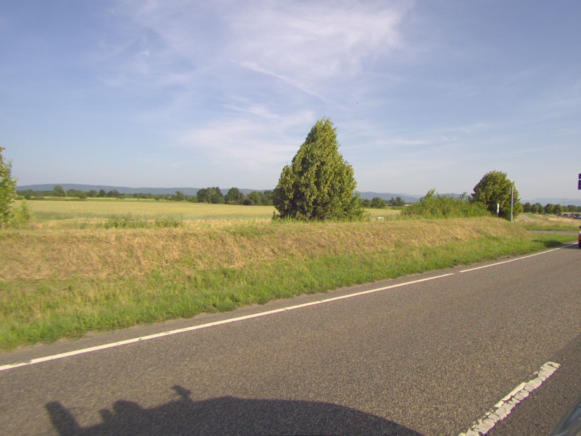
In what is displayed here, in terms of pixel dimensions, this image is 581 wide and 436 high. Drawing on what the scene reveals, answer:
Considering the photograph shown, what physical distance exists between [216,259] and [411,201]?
16.6 meters

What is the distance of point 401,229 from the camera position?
13.3m

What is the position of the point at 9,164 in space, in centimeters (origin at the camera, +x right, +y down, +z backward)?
(-695, -127, -917)

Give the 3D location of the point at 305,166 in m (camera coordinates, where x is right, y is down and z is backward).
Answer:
(0.79, -2.66, -19.13)

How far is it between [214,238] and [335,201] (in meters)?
10.1

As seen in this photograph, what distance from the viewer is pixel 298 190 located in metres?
19.2

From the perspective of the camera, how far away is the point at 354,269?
865 centimetres

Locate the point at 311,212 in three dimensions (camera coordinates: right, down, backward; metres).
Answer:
(1.11, -0.27, -18.74)

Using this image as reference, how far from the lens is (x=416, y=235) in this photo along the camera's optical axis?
13.4 metres

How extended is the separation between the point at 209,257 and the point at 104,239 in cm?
206

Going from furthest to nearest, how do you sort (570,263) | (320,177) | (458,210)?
1. (458,210)
2. (320,177)
3. (570,263)

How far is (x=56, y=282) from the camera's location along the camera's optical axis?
5963 millimetres

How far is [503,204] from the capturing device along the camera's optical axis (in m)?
42.5

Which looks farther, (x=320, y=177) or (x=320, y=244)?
(x=320, y=177)

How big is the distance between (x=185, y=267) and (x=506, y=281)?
23.4 ft

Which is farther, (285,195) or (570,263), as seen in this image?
(285,195)

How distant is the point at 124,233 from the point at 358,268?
5.28m

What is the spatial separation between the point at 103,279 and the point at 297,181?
1284 centimetres

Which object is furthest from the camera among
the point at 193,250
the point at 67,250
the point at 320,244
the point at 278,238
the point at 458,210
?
the point at 458,210

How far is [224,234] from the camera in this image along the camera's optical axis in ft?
28.7

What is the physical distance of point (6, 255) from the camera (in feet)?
19.8

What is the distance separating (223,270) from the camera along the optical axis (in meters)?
7.57

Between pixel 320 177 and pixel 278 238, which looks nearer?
pixel 278 238
